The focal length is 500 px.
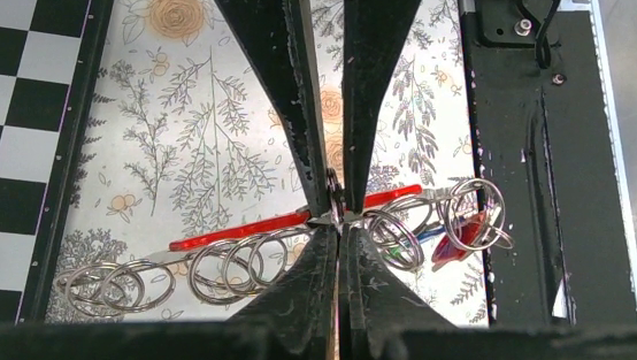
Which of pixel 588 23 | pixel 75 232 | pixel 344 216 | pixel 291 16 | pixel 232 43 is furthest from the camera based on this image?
pixel 588 23

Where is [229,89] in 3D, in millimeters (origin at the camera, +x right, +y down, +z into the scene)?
(-68, -70, 387)

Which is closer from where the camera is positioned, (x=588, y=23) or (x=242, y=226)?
(x=242, y=226)

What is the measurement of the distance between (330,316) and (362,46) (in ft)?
0.199

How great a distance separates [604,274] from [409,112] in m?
0.202

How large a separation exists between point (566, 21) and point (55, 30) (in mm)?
413

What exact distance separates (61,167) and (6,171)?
34mm

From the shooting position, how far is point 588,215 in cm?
38.6

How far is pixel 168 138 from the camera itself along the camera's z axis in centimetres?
37.5

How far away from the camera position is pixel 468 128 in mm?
397

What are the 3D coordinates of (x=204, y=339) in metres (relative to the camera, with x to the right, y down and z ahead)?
(-0.007, 0.011, 0.033)

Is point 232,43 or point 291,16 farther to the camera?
point 232,43

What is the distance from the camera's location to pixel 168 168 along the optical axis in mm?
371

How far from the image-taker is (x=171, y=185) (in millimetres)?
368

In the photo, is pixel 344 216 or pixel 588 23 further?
pixel 588 23

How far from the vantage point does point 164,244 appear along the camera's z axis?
0.360 metres

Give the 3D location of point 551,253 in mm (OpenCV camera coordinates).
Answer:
(185, 58, 379)

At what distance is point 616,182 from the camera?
39.4cm

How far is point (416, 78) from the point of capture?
40.2 centimetres

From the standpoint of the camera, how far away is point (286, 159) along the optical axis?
379mm

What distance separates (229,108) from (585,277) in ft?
1.011

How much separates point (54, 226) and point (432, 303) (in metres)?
0.268

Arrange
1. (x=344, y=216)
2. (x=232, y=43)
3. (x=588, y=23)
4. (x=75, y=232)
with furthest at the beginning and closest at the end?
(x=588, y=23), (x=232, y=43), (x=75, y=232), (x=344, y=216)
